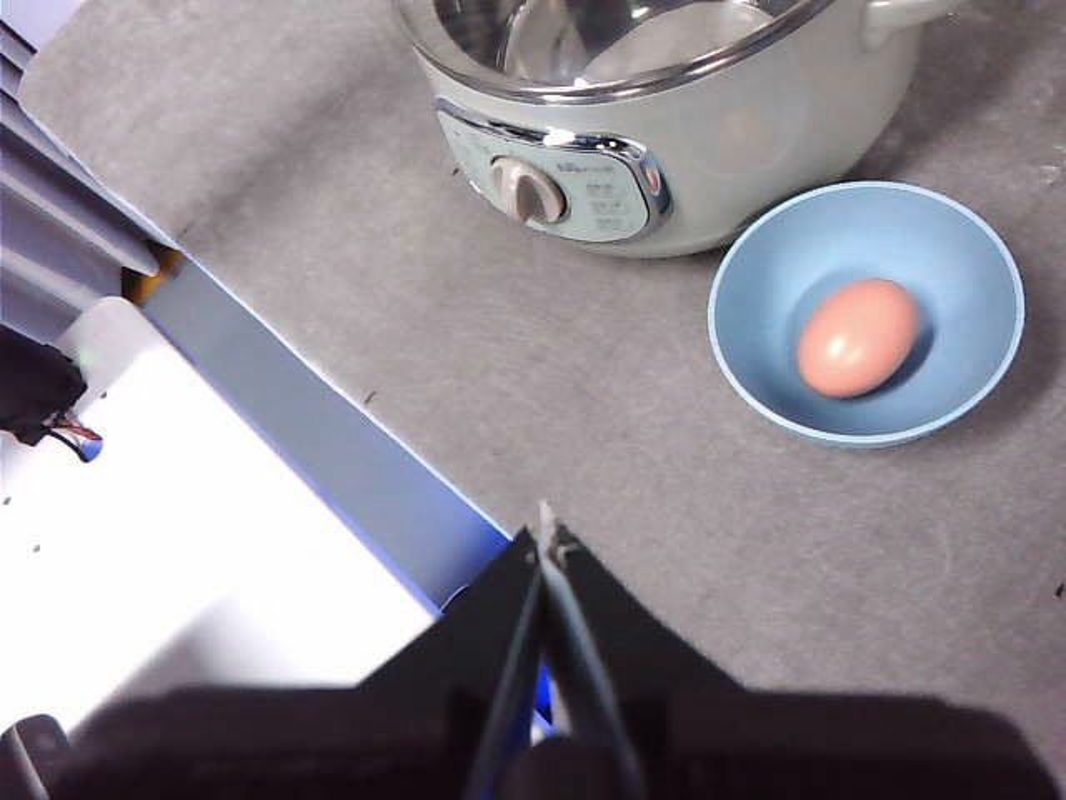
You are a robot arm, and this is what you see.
What's the grasp width for the brown egg? I need it in cm.

approx. 5.7 centimetres

Depth reading at the brown egg? I need it in cm.

approx. 32.4 centimetres

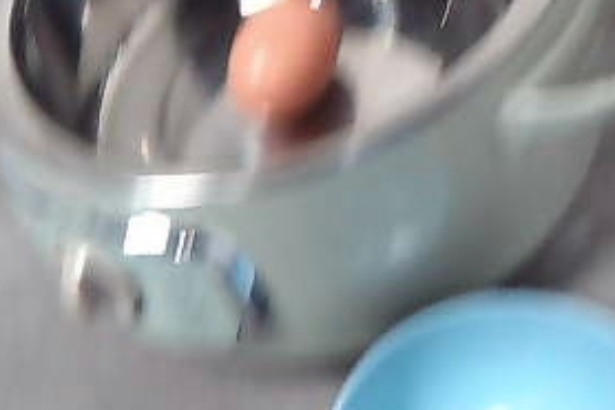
Depth reading at the brown egg? I need it in cm.

approx. 39.8 centimetres

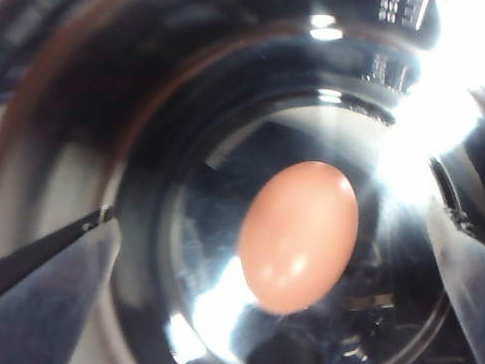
Depth reading at the brown egg? I need it in cm.

approx. 15.5 centimetres

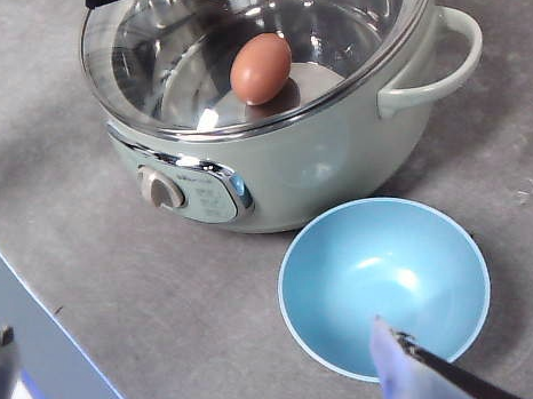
Depth reading at the brown egg? I need it in cm.

approx. 38.2 centimetres

